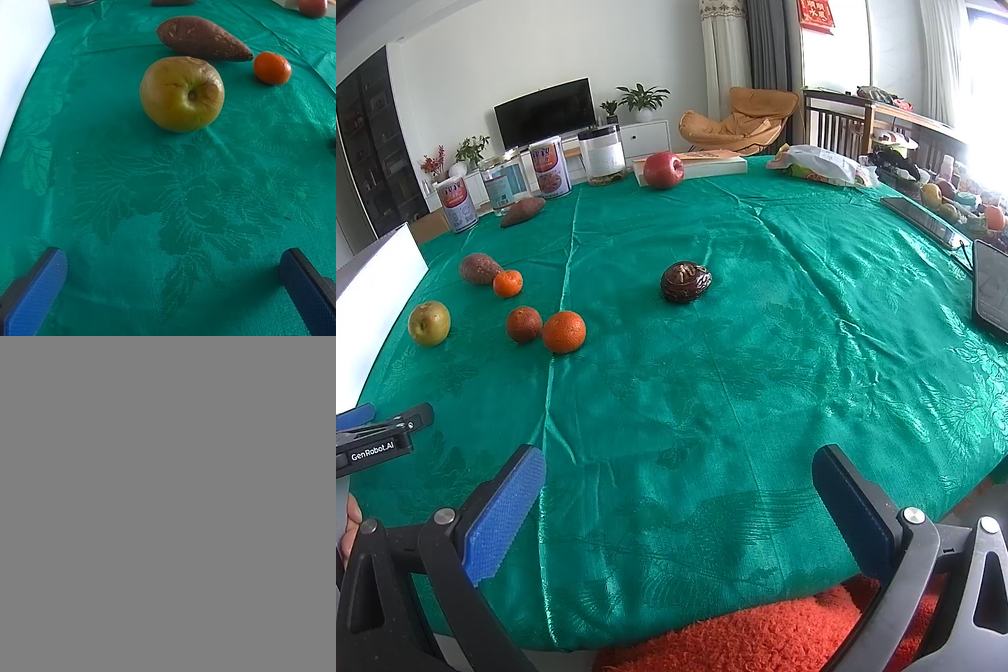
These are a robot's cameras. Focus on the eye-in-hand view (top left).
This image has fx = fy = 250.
Of the two, the point at x=34, y=312 and the yellow apple at x=181, y=94, the farther is the yellow apple at x=181, y=94.
From the camera's viewpoint, the farther of the point at x=122, y=222 and the point at x=224, y=143 is the point at x=224, y=143.
The distance between the camera and the point at x=146, y=285 comes out to 11 cm.
The estimated depth of the point at x=230, y=46 from the camera is 20 cm.
The distance separating the point at x=230, y=46 and the yellow apple at x=181, y=94 is roughly 11 cm.
The distance from the camera to the point at x=197, y=165 is 15 cm.
The vector from the point at x=34, y=312 to the point at x=146, y=285 has a length of 5 cm.
The 3D distance between the point at x=310, y=22 and the point at x=224, y=143 comes to 37 cm.
